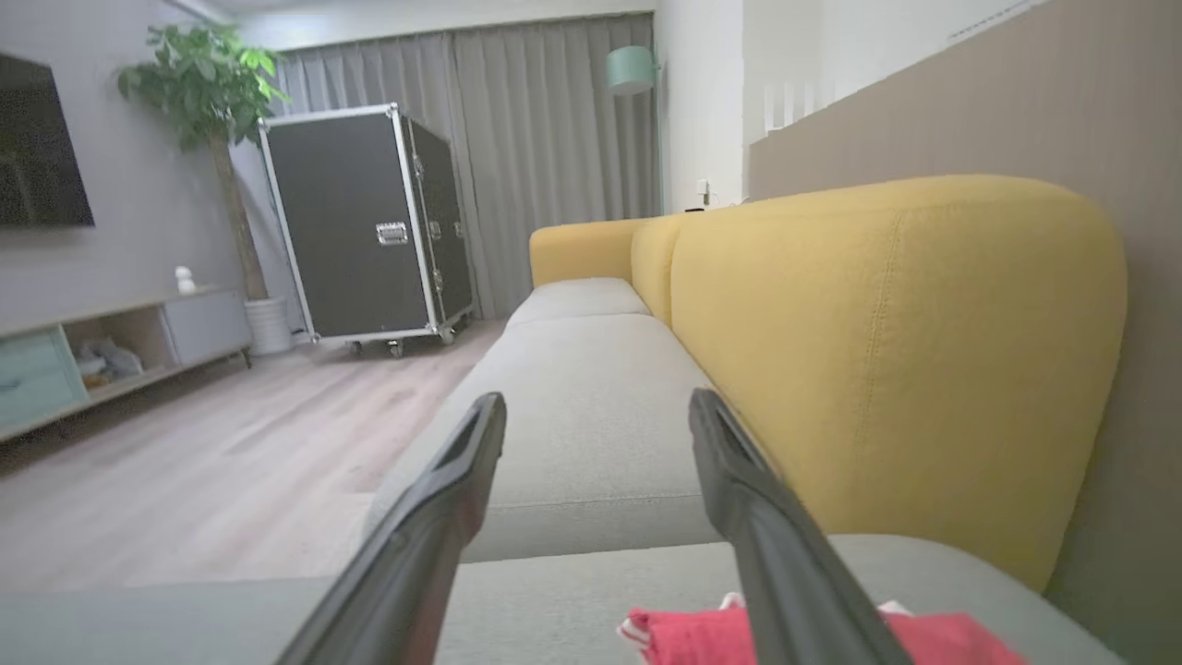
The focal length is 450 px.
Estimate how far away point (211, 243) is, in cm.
283.1
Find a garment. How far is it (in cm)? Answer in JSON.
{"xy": [689, 634], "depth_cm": 21.5}
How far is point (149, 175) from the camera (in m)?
2.424
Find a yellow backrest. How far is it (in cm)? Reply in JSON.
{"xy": [886, 350], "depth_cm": 46.1}
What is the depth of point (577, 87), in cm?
326.7
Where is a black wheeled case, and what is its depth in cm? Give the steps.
Position in the image: (368, 221)
Edges: (348, 109), (391, 352)
Size in the image = √((391 − 348)² + (352 − 109)²) = 247 px
Real size ≈ 128.1 cm
Distance = focal length × real size / size in the image = 450 × 128.1 / 247 = 233.4 cm
